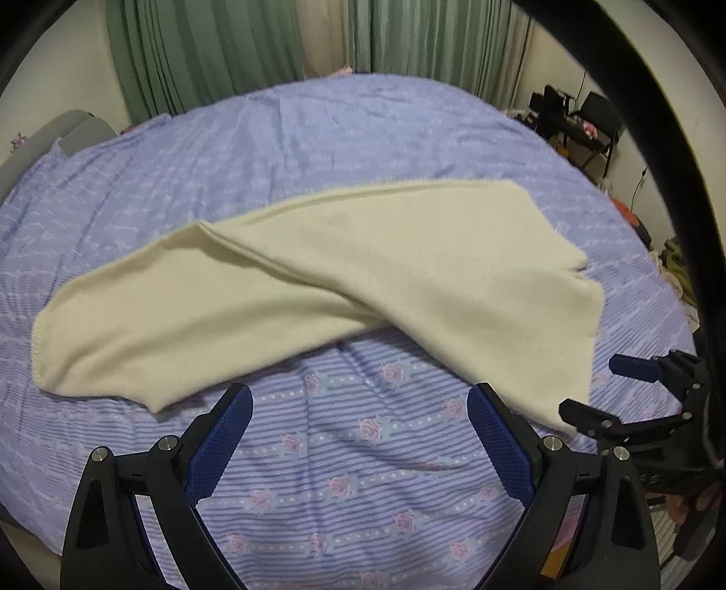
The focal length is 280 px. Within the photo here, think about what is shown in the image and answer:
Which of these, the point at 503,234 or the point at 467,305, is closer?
the point at 467,305

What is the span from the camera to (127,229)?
0.376 m

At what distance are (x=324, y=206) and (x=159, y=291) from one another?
0.836 feet

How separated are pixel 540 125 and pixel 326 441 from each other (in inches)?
97.85

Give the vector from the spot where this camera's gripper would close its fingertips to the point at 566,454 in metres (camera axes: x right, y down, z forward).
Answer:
(0.062, 0.009, -0.072)

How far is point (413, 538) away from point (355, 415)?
0.130m

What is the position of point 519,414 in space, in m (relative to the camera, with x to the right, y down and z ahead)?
(0.162, 0.108, 0.235)

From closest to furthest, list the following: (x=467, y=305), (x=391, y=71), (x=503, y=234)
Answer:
(x=467, y=305)
(x=503, y=234)
(x=391, y=71)

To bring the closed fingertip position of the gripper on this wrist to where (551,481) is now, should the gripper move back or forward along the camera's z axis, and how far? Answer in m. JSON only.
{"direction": "back", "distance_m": 0.081}

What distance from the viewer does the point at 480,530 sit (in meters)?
0.177

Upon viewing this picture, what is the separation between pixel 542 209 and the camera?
1.345 ft

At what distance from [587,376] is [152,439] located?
49.3 cm

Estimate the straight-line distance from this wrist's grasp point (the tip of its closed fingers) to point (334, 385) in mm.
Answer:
127

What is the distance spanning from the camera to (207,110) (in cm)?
80.8

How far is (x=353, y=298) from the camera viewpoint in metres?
0.276

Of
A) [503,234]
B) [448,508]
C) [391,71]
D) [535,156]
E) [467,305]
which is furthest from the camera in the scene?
[391,71]

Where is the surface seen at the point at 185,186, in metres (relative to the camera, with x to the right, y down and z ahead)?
(-0.339, -0.236, 0.430)

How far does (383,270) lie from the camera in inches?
11.94

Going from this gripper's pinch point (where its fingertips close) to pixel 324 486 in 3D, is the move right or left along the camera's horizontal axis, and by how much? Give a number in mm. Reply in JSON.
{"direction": "left", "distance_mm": 30}

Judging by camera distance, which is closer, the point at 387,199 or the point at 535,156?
the point at 387,199

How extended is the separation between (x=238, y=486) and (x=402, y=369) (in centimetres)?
19.5

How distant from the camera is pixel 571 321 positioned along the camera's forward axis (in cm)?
26.8

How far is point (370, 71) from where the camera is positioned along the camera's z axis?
1.495m

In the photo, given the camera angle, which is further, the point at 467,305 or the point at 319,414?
the point at 467,305

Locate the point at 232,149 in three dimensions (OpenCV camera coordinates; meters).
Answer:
(-0.277, -0.345, 0.494)

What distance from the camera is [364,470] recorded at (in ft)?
0.701

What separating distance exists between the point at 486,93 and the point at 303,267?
2.595 metres
